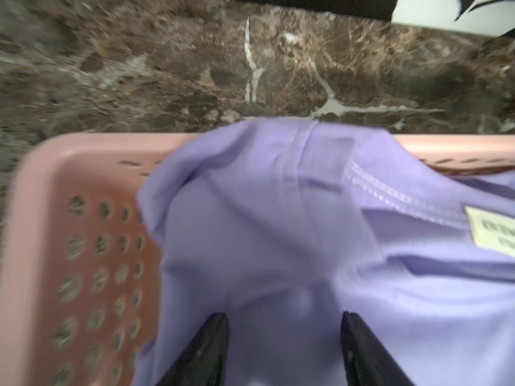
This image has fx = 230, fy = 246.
Question: To center the basket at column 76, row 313 on the gripper's axis, what sideways and vertical motion is required?
(1) 8 centimetres right / 1 centimetre up
(2) 8 centimetres left / 1 centimetre up
Answer: (2)

Question: So how far away from us is the basket in this picture?
(1) 6 centimetres
(2) 4 centimetres
(3) 9 centimetres
Answer: (3)

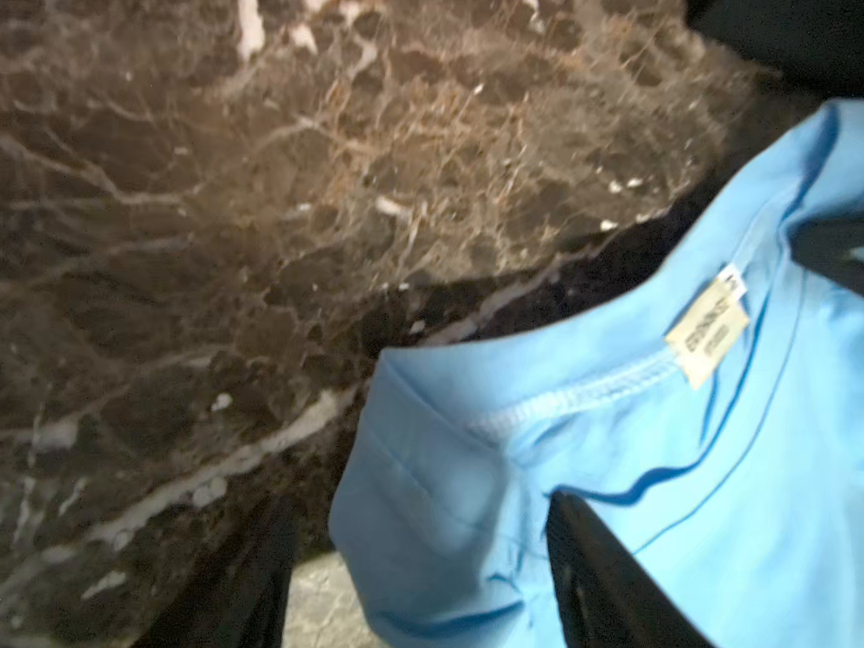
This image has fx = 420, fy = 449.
Question: So how far away from us is the light blue shirt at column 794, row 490 in this picture?
(1) 7 centimetres
(2) 10 centimetres
(3) 15 centimetres
(4) 5 centimetres
Answer: (3)

